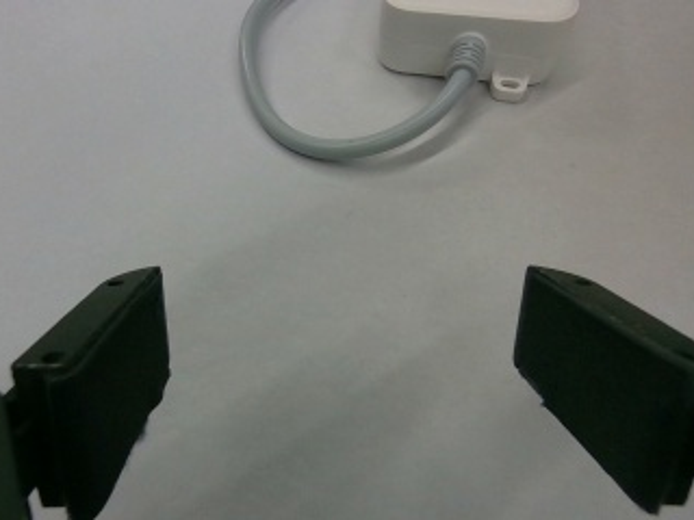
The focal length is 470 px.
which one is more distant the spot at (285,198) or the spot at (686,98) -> spot at (686,98)
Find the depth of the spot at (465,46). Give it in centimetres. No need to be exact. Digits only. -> 18
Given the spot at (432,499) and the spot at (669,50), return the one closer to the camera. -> spot at (432,499)
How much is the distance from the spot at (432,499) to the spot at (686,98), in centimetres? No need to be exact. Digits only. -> 18
